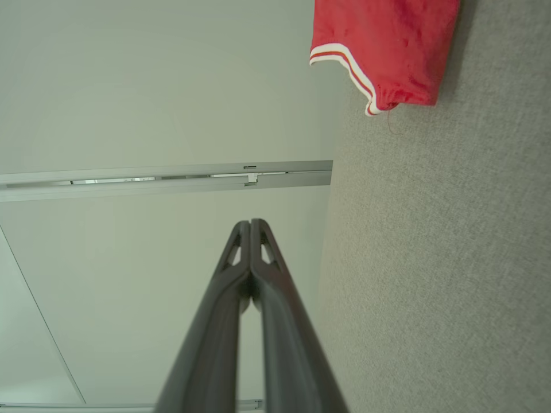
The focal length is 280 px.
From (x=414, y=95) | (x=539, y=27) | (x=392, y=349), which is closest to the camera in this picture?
(x=539, y=27)

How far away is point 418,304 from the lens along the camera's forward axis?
219 millimetres

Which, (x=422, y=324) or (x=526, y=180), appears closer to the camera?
(x=526, y=180)

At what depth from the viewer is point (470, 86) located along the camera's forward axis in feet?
0.531

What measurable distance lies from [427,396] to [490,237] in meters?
0.135

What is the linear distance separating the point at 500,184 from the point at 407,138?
80mm

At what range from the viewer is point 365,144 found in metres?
0.283

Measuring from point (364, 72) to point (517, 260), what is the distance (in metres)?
0.135

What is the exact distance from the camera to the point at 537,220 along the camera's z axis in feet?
0.443

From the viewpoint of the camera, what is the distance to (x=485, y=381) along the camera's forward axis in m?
0.167

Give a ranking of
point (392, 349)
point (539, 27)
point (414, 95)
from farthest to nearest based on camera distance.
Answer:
point (392, 349) → point (414, 95) → point (539, 27)

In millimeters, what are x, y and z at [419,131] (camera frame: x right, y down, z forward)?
(98, -51, 204)

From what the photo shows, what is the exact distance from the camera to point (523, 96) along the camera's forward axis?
13.5 cm

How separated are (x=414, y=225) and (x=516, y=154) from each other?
0.086 meters

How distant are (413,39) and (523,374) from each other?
6.99 inches

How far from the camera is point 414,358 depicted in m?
0.228

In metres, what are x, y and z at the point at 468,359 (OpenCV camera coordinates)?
(0.114, 0.091, 0.178)

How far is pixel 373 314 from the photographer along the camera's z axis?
0.288 m

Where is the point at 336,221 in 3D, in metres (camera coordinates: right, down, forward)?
(0.077, 0.019, 0.375)

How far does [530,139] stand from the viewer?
135 mm

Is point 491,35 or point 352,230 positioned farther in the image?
point 352,230

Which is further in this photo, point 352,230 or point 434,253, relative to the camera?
point 352,230

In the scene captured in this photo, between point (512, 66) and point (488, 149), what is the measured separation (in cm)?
3.9
